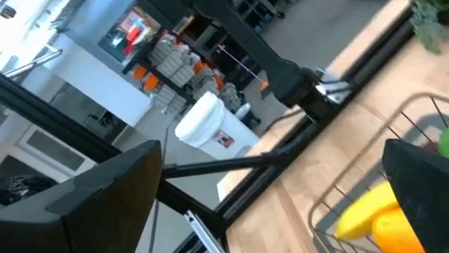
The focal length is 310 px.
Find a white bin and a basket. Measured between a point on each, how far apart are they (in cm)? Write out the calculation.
White bin: at (210, 129), depth ≈ 232.6 cm
Basket: at (427, 112), depth ≈ 50.7 cm
Difference across the image ≈ 58.8 cm
Depth difference = 232.6 − 50.7 = 181.9 cm
Straight-line distance = √(difference across the image² + depth difference²) = √(58.8² + 181.9²) = 191.2 cm
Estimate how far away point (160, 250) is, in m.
2.69
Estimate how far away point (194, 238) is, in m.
0.77
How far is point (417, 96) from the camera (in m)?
0.54
